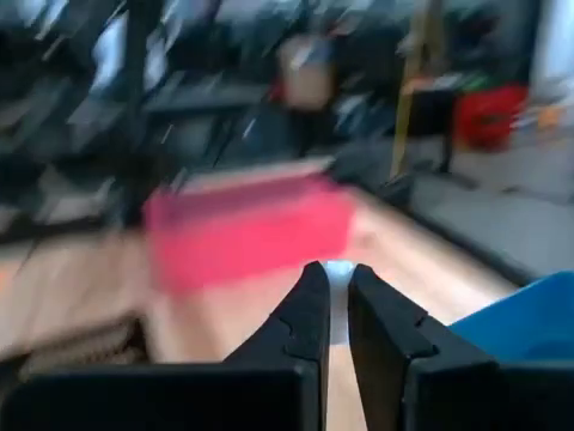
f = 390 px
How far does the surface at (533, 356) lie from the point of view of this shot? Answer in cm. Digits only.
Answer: 33.5
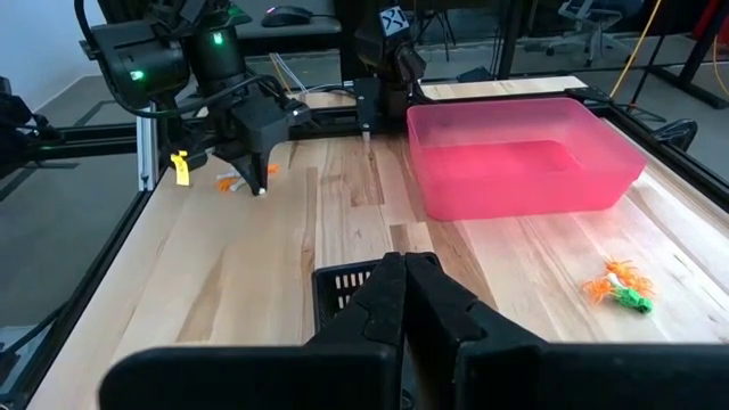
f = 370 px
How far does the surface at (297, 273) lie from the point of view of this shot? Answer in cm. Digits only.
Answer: 39.0
